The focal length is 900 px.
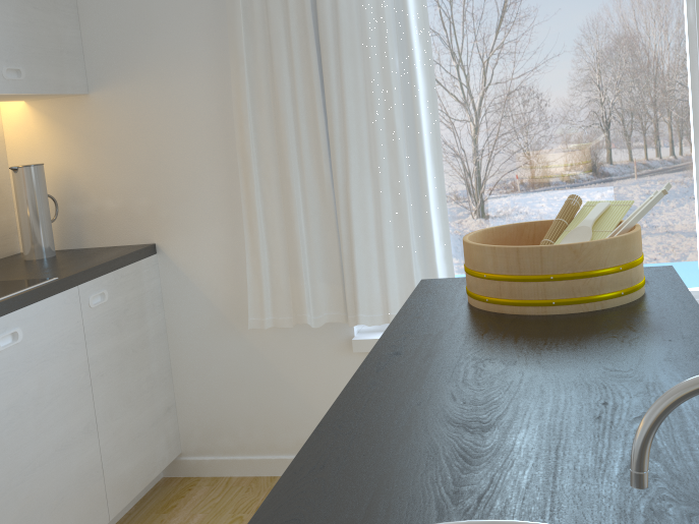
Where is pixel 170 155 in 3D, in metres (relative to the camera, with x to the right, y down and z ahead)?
(-0.69, -0.41, 3.45)

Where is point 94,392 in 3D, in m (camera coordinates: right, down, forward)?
(-0.85, 0.43, 3.03)

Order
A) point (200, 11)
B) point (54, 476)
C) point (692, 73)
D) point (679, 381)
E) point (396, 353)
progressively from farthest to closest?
point (200, 11) → point (692, 73) → point (54, 476) → point (396, 353) → point (679, 381)

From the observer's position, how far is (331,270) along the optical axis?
3302mm

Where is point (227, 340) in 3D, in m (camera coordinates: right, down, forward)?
(-0.47, 0.30, 3.53)

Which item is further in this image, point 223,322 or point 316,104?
point 223,322

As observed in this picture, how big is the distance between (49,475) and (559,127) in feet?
6.71

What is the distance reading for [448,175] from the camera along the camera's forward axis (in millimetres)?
3318

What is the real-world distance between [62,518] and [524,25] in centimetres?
224

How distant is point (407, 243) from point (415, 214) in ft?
0.38

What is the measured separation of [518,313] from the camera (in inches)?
70.8

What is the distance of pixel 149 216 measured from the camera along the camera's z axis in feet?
11.5

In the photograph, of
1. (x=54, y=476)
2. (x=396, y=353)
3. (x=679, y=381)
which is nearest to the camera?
(x=679, y=381)

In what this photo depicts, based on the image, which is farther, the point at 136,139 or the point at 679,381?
the point at 136,139

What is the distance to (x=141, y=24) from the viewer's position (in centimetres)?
338

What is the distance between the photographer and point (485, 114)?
3247 millimetres

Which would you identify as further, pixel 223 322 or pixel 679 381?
pixel 223 322

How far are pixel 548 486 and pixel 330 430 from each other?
350mm

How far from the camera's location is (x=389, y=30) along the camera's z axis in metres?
3.09

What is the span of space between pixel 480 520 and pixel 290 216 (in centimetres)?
241

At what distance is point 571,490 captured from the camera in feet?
3.25

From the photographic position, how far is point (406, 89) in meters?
3.16

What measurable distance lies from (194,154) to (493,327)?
1982 millimetres
